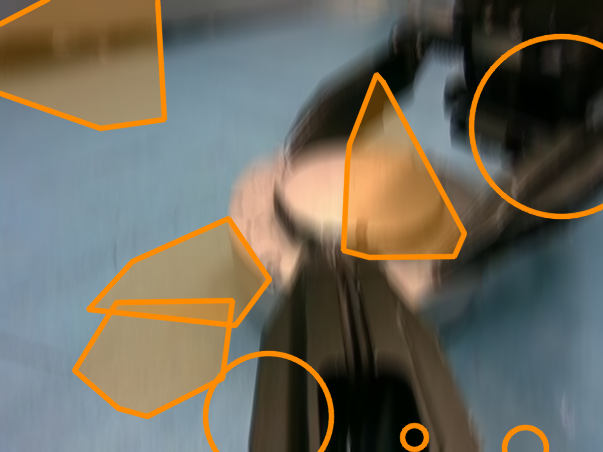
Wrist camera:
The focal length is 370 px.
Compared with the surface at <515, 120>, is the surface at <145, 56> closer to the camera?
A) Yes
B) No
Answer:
B
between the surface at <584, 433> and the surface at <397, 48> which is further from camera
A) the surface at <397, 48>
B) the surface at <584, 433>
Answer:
A
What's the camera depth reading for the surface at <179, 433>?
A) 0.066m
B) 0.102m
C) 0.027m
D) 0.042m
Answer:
B
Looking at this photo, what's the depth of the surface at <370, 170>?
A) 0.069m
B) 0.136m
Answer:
B
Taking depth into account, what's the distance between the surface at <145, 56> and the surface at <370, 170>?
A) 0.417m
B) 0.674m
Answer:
A
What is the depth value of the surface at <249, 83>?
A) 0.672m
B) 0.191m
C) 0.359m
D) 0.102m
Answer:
C
